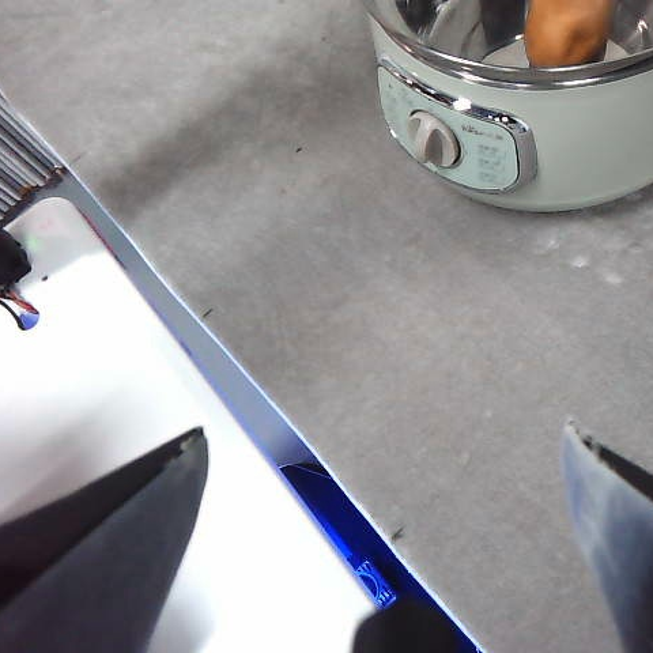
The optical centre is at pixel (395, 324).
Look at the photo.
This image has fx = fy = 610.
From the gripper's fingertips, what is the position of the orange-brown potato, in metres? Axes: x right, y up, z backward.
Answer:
[0.105, 0.215, -0.264]
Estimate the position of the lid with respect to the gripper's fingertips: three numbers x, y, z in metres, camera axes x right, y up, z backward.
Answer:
[0.057, 0.250, -0.353]
